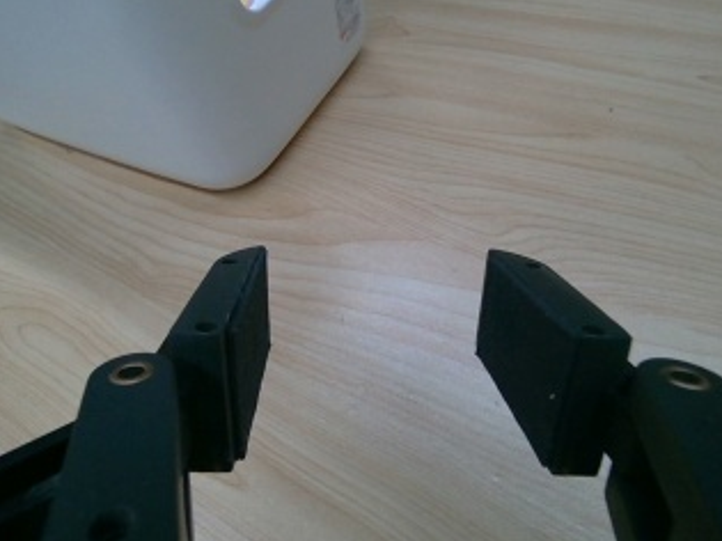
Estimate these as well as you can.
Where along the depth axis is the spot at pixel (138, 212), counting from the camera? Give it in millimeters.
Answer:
282
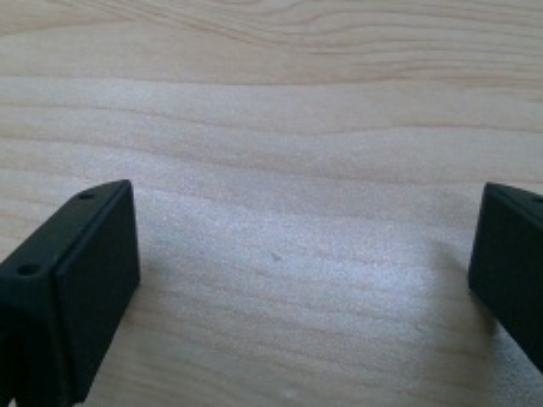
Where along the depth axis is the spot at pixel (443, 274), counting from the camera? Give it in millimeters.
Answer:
105
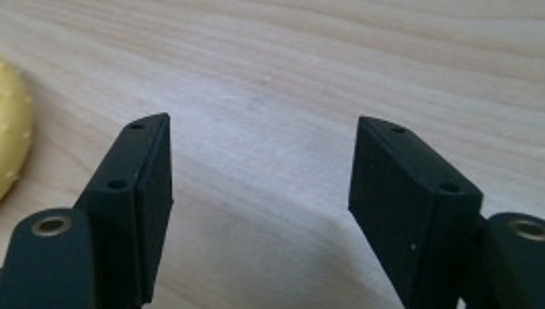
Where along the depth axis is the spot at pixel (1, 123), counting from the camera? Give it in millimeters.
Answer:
116
